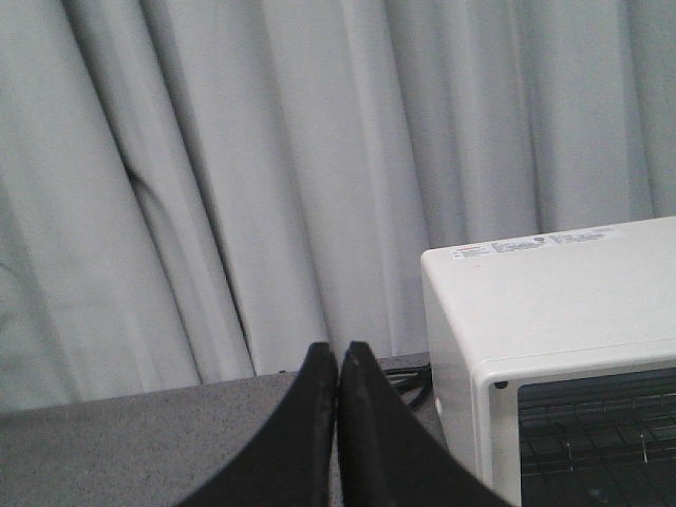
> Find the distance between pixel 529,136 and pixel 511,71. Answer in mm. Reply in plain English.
A straight line from pixel 529,136 to pixel 511,71 would be 83 mm long.
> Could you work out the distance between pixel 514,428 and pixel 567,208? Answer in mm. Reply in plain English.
A string stretched from pixel 514,428 to pixel 567,208 would measure 392 mm.
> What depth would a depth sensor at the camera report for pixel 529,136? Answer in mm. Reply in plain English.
In camera coordinates, pixel 529,136 has a depth of 641 mm.
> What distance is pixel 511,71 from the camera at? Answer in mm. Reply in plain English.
Measured from the camera, pixel 511,71 is 610 mm away.
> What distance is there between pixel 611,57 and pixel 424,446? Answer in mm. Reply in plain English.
The estimated distance from pixel 424,446 to pixel 611,57 is 615 mm.
